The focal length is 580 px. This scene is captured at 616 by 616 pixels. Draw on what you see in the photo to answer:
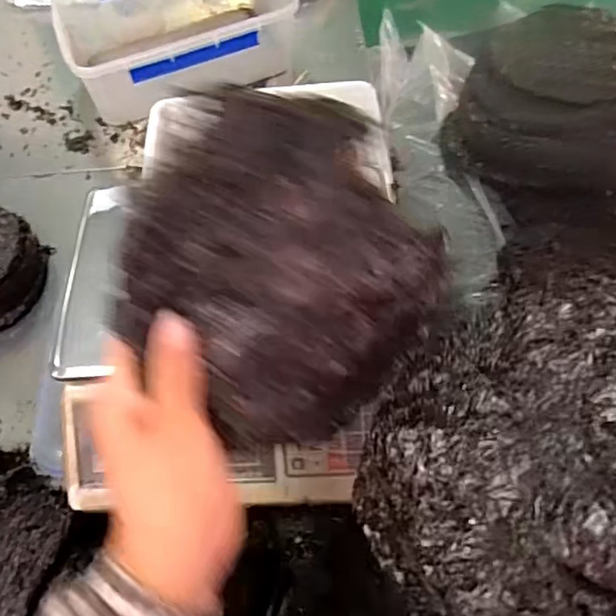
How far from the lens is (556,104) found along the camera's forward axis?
24.55 inches

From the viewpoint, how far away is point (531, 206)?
2.235 feet

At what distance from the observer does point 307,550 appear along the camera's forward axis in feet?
1.972

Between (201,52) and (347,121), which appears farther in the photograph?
(201,52)

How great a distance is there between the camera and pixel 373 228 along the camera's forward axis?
335 mm

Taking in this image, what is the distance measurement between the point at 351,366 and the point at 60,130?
36.60 inches

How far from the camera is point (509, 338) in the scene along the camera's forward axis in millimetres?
349

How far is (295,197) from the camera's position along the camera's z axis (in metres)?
0.312

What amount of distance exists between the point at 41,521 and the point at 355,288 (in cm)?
38.6

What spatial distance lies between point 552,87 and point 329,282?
0.454 m

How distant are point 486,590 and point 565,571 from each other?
39 millimetres

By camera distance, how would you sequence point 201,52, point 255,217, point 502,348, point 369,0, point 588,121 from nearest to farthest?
1. point 255,217
2. point 502,348
3. point 588,121
4. point 201,52
5. point 369,0

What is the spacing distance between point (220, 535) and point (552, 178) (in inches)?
22.47

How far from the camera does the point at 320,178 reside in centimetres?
31.5

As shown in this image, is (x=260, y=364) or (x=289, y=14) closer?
(x=260, y=364)

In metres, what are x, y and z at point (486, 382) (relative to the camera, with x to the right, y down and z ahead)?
(0.101, 0.042, 0.344)

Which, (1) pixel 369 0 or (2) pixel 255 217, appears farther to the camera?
(1) pixel 369 0

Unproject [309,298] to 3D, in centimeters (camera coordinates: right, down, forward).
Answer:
(0.1, -0.6, 32.3)

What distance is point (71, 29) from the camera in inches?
44.45

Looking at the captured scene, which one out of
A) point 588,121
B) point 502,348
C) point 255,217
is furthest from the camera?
point 588,121

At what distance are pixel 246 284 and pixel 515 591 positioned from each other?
204 mm

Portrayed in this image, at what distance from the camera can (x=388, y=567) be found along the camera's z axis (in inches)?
14.04

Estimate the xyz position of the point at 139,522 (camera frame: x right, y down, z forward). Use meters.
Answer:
(-0.076, 0.096, 0.263)
